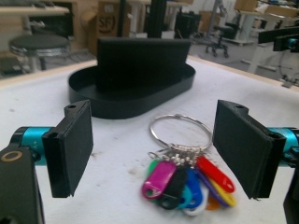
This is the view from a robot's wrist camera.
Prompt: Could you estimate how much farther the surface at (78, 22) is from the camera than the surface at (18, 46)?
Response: Approx. 62.8 inches

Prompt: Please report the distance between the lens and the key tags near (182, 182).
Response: Approx. 7.6 inches

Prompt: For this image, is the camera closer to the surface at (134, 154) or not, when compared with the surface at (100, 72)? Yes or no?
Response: Yes

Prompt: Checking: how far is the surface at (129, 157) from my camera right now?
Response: Approx. 9.1 inches

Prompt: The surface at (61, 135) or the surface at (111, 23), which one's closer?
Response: The surface at (61, 135)

